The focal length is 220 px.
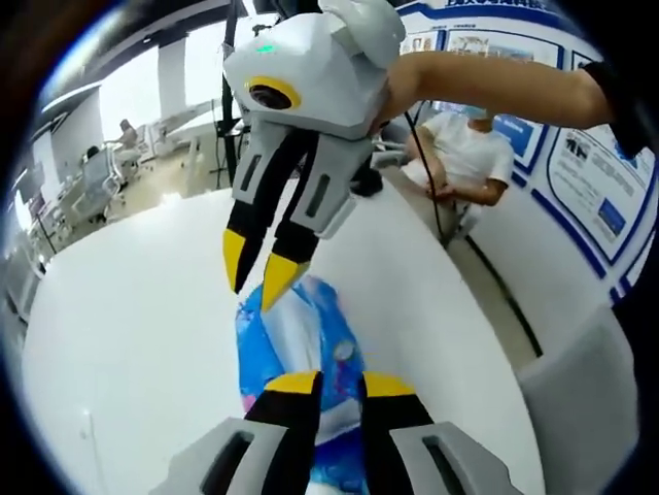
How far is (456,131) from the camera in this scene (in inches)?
29.58

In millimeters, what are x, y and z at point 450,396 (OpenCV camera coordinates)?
(115, 131, 182)

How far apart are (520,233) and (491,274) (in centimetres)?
42.4

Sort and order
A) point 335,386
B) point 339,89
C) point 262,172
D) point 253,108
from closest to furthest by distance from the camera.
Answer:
point 339,89 → point 253,108 → point 262,172 → point 335,386

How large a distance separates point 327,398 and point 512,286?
1683 mm

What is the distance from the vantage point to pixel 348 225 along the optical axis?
0.343m

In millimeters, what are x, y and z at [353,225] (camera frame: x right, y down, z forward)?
(20, -75, 344)

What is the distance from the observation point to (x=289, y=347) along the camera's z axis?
0.488 ft

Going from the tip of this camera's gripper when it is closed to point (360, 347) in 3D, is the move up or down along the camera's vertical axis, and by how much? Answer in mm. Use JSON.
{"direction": "down", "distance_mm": 27}

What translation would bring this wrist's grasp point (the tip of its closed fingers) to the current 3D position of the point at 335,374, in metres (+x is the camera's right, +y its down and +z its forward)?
(-0.002, 0.026, 0.027)

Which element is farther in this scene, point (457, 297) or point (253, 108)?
point (457, 297)

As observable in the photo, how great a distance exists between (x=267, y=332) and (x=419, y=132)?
1.087 meters

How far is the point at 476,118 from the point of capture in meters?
0.649

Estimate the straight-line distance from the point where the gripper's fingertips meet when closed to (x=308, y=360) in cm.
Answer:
3.2

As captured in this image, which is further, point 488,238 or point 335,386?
point 488,238

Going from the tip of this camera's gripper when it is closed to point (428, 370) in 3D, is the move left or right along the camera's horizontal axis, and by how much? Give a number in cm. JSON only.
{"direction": "right", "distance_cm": 9.6}

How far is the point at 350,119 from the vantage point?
0.086 meters

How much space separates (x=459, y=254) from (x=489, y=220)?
1.223 feet

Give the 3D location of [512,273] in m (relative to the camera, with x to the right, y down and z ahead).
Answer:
(1.250, 0.011, 1.236)

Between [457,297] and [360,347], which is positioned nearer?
[360,347]

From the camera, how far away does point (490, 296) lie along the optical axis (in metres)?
1.283

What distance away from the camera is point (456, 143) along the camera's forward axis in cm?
76.2

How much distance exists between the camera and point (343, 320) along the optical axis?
7.25 inches

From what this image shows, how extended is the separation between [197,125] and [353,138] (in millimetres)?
1865

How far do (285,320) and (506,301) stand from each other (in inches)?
66.13

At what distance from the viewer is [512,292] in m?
1.250

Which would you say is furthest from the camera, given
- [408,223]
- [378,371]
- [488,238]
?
[488,238]
